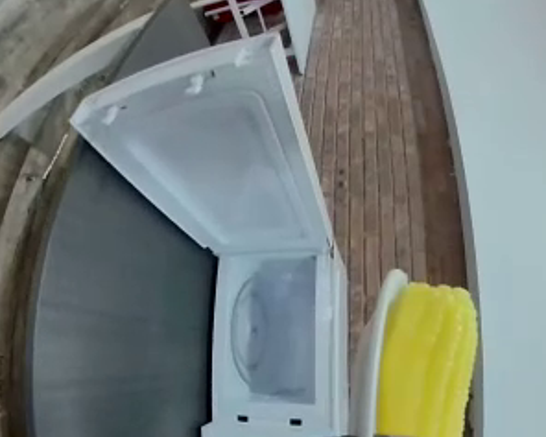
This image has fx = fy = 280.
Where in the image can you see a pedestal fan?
Not in view.

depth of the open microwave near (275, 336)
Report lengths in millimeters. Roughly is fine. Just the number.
512

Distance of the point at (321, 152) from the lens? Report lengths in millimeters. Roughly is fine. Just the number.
1236

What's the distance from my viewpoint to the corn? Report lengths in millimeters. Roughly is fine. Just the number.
102

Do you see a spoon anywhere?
No.

